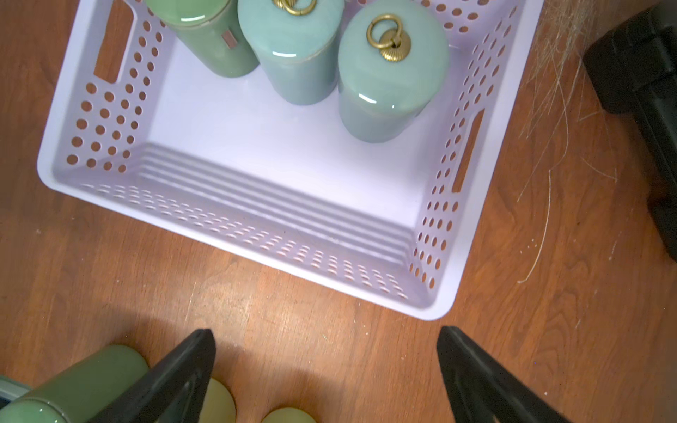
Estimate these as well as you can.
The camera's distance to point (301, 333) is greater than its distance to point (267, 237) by 3.7cm.
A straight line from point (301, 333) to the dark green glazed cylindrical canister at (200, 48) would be 27.8cm long.
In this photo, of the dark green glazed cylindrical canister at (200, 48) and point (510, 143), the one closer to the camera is the dark green glazed cylindrical canister at (200, 48).
